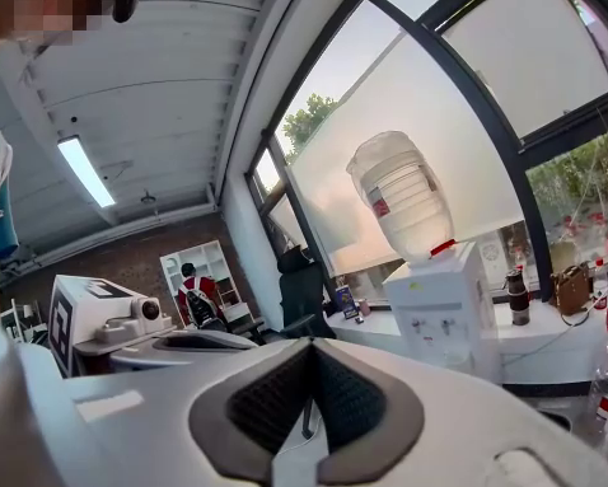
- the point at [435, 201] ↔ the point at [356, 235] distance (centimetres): 103
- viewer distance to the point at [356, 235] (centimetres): 156
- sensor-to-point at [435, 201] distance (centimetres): 53
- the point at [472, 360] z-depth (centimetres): 44
